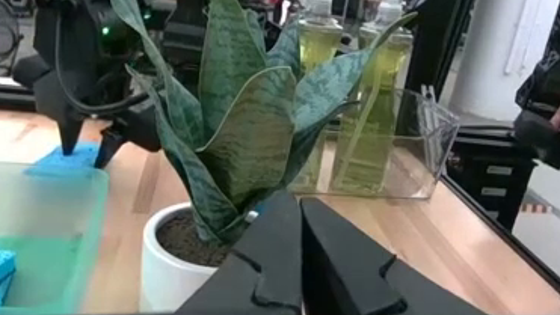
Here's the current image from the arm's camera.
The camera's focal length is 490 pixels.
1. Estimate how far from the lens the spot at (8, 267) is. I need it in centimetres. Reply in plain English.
31 centimeters, roughly.
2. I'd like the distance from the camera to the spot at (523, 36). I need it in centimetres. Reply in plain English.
Somewhere near 328 centimeters.
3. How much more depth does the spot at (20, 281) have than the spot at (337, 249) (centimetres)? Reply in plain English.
The spot at (20, 281) sits 24 centimeters further back.
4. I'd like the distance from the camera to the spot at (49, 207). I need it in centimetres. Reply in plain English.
Depth: 37 centimeters.
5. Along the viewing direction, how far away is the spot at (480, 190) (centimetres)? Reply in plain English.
It's 75 centimeters away.
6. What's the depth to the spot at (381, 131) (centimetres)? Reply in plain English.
52 centimeters, roughly.
